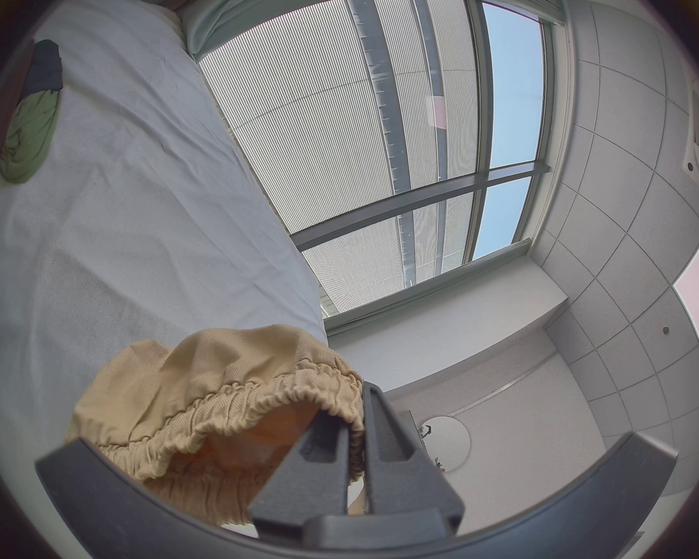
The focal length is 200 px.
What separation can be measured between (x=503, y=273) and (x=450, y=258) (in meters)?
0.791

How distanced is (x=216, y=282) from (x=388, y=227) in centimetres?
133.7

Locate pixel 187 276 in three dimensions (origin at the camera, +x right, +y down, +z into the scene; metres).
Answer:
(-0.341, -0.008, 0.353)

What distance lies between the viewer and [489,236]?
2004 mm

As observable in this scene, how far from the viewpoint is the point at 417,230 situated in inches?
64.69

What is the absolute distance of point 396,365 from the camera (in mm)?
1820

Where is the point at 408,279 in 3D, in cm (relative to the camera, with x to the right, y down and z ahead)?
(62.4, -0.3, 206.5)

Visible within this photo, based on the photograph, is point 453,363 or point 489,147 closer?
point 489,147

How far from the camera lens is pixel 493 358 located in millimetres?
2108

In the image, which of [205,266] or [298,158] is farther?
[298,158]

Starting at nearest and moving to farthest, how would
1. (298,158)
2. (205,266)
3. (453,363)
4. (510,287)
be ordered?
(205,266), (298,158), (453,363), (510,287)

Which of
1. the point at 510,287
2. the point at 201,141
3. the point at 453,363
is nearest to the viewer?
the point at 201,141

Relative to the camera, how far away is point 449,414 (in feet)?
6.276

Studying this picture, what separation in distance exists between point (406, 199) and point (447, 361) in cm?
150.1

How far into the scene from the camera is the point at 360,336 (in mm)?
2080

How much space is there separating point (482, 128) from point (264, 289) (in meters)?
1.817

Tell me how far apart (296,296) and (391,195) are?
1042 mm

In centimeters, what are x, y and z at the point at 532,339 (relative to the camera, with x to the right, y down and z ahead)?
(248.9, 80.9, 206.0)

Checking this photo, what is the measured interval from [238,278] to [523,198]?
2.772 metres

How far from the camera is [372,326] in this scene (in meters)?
2.112

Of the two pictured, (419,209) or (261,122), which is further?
(419,209)

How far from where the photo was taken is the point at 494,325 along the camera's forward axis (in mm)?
1767

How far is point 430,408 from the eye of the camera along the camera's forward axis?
201.0 centimetres
